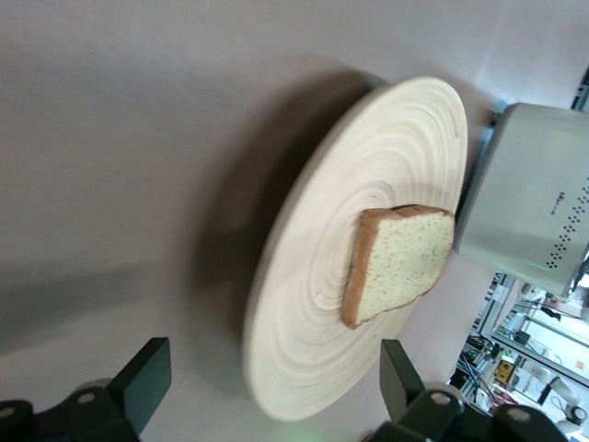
> camera fixed. does the toast @ (400,261) move left or right to get centred horizontally?
left
> Is the plate @ (304,368) situated farther than 8 cm from the tips of the gripper's fingers, straight-line? True or false?
true
> Relative to the photo, should the plate @ (304,368) be pushed down or up so it arrives at the toast @ (400,261)?
up
